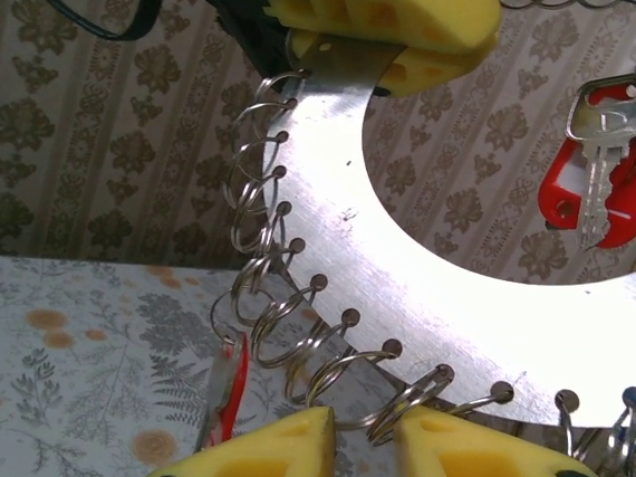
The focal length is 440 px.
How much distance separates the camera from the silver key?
0.127m
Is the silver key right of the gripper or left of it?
right
